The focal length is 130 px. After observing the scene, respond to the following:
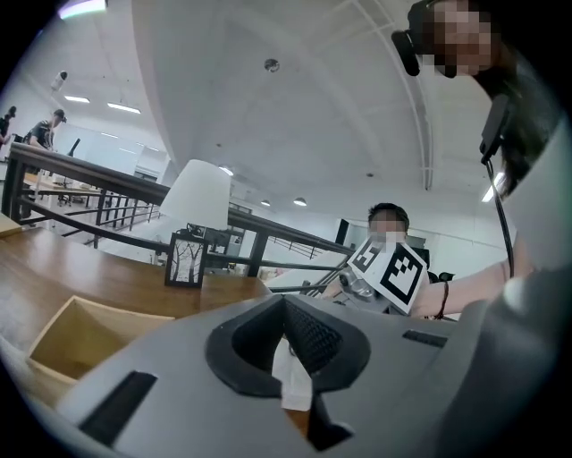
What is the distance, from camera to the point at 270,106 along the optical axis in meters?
1.93

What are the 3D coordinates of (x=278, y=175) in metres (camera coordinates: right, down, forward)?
(-0.148, -1.669, 4.060)

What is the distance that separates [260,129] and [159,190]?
9.673ft

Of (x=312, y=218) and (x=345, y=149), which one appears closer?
(x=345, y=149)

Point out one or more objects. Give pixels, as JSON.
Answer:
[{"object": "holder", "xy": [79, 335]}]

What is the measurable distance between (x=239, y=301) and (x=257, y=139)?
3400 mm

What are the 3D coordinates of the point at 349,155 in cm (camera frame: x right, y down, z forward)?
(148.3, -164.4, 261.0)

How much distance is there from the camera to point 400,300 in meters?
0.10

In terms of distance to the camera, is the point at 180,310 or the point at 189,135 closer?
the point at 180,310

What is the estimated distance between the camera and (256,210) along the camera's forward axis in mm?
6449

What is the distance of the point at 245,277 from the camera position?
0.54 metres

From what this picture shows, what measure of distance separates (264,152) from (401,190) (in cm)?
386.9

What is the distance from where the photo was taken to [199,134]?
2.71 m

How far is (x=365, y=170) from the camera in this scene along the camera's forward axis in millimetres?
2853

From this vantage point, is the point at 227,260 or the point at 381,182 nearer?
the point at 227,260

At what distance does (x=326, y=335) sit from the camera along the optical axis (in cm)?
6.0

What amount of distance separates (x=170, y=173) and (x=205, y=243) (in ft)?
16.02

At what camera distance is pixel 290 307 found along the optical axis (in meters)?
0.09
